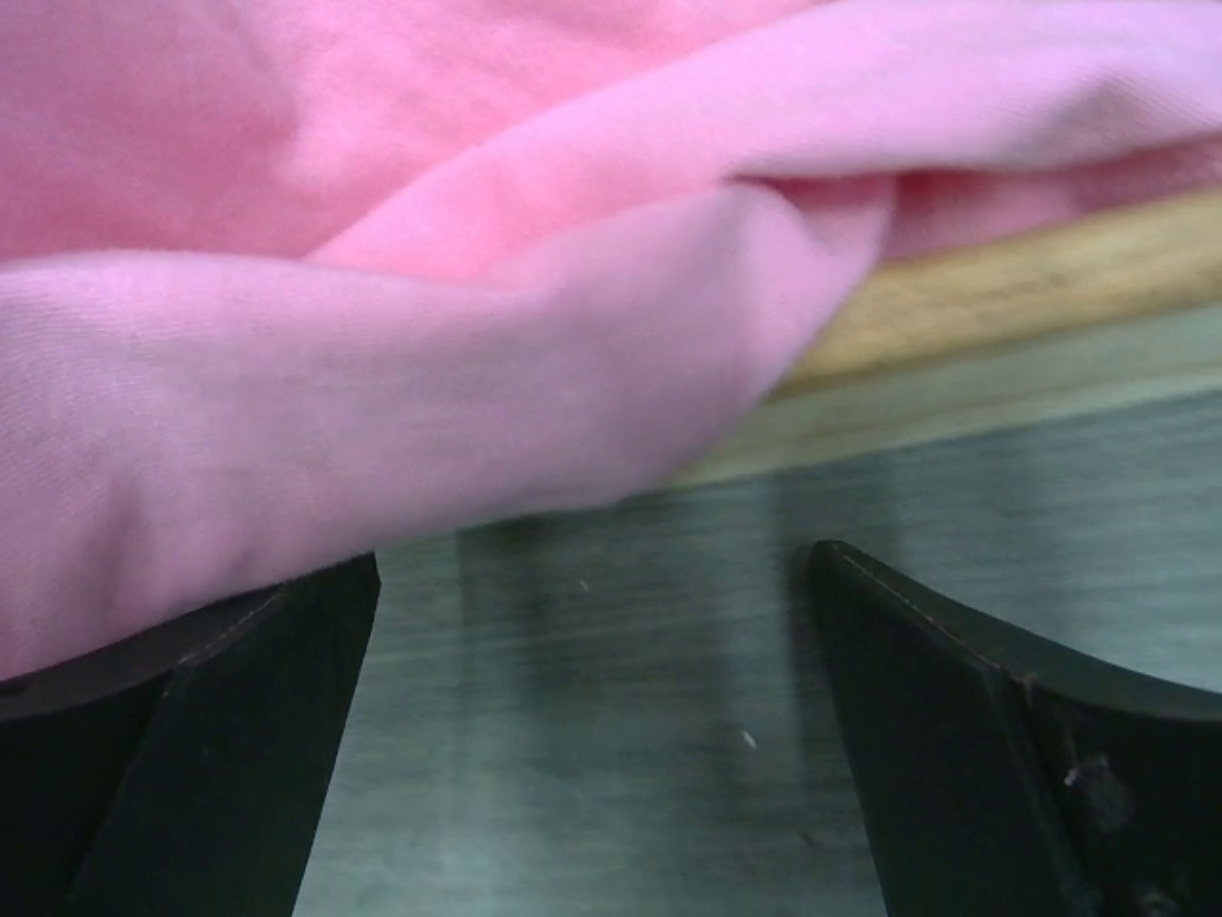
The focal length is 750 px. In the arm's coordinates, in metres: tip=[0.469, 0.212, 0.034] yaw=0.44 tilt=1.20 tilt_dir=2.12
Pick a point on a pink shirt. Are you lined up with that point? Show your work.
Pink shirt: pixel (478, 344)
Going straight down, the gripper lands at: (589, 556)
Gap right in the image ≈ 0.004 m
Gap up in the image ≈ 0.014 m
Image right, in the arm's axes = (cos(yaw), sin(yaw)) = (cos(0.44), sin(0.44)) = (0.905, 0.426)
Image up, in the arm's axes = (-sin(yaw), cos(yaw)) = (-0.426, 0.905)
Move = gap right × image right + gap up × image up = 0.004 × (0.905, 0.426) + 0.014 × (-0.426, 0.905) = (-0.002, 0.014) m
New position = tip + move = (0.469, 0.212) + (-0.002, 0.014) = (0.467, 0.226) m
Distance to move = √((-0.002)² + 0.014²) = 0.014 m
Lined up (within 0.02 m)? 0.014 < 0.02, so yes
